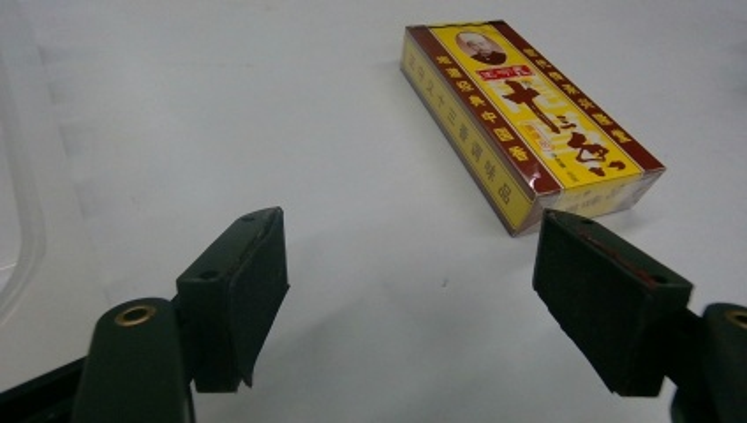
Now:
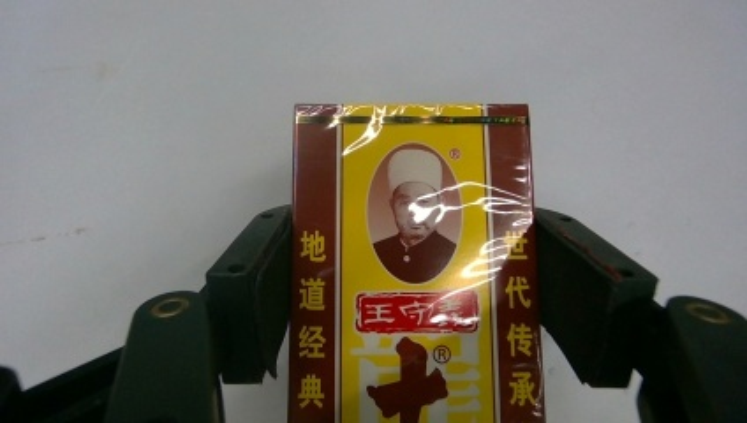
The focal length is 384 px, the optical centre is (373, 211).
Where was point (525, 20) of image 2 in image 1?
[538, 23]
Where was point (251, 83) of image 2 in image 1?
[365, 24]
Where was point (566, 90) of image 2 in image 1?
[567, 53]
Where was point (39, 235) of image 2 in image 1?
[223, 64]
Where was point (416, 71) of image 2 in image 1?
hidden
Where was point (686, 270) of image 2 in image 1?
[656, 133]
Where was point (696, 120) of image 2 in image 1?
[653, 75]
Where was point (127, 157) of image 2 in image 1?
[284, 41]
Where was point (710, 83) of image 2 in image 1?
[659, 62]
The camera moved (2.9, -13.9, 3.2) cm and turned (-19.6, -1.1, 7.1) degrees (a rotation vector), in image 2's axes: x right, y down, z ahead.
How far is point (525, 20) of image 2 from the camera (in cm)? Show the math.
Same point in image 1: (538, 23)
Lens distortion: small
With the camera's turn undone = (538, 23) rotated by (19.6, 1.1, -7.1) degrees = (556, -214)
Shift in y = -214 - 20 = -234 px
Pixels from centre = -214 - 211 = -425 px
Depth = (focal length · move down - pixels from centre · move ahead) / shift = (384 · (-13.9) - (-425) · 3.2) / (-234) = (-5337.6 - (-1360)) / (-234) = -3977.6 / (-234) = 17.0 cm
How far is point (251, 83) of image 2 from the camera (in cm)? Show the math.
Same point in image 1: (365, 24)
Lens distortion: small
With the camera's turn undone = (365, 24) rotated by (19.6, 1.1, -7.1) degrees = (332, -177)
Shift in y = -177 - 83 = -260 px
Pixels from centre = -177 - 211 = -388 px
Depth = (focal length · move down - pixels from centre · move ahead) / shift = (384 · (-13.9) - (-388) · 3.2) / (-260) = (-5337.6 - (-1241.6)) / (-260) = -4096 / (-260) = 15.8 cm
